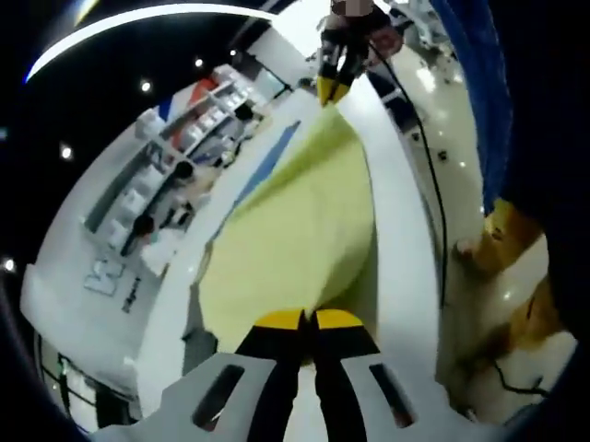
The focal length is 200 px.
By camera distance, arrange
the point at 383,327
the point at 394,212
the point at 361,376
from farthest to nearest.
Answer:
the point at 394,212, the point at 383,327, the point at 361,376

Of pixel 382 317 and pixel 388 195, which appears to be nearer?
pixel 382 317

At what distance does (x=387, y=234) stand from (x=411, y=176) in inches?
2.61

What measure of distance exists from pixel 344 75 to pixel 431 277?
26.3 cm

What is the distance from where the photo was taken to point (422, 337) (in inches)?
3.44

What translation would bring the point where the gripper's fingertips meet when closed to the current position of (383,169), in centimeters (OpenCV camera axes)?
(9.8, -11.0, 7.9)

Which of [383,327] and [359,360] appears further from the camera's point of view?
[383,327]

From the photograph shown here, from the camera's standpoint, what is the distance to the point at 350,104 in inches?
16.19

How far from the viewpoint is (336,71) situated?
210mm

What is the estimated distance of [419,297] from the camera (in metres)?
0.105

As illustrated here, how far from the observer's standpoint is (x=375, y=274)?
0.140 m

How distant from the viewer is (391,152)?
0.680ft

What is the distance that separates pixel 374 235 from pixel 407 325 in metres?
0.082

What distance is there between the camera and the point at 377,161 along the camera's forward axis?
218 mm

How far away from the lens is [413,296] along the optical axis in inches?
4.33

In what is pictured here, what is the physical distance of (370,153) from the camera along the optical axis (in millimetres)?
239

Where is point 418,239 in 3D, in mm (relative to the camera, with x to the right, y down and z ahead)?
(92, 14, 130)

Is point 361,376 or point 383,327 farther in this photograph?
point 383,327

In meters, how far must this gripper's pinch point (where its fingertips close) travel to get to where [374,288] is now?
0.060

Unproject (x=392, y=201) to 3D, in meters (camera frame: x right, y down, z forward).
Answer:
(0.088, -0.020, 0.170)

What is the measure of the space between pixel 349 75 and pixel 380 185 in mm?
168

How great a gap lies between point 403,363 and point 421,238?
9.1cm

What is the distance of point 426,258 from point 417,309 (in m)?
0.037

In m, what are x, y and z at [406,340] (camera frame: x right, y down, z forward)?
(0.068, 0.076, 0.095)

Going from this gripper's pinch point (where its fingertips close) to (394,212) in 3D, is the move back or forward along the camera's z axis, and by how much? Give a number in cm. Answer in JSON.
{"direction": "forward", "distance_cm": 3.8}

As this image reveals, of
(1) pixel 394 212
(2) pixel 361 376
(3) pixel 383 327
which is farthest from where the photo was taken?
(1) pixel 394 212
